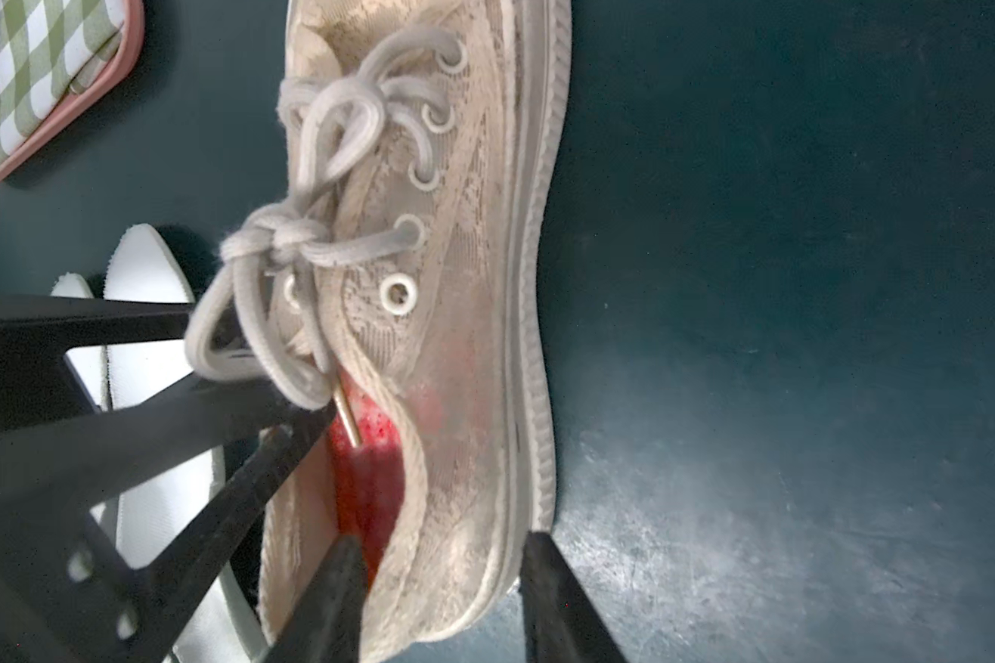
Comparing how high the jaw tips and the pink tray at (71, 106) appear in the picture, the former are lower.
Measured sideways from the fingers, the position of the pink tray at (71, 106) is 8.5 in to the left.
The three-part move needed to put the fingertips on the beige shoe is 0.0 in to the left, 2.7 in up and 3.6 in forward.
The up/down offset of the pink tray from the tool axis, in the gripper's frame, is 1.5 in up.
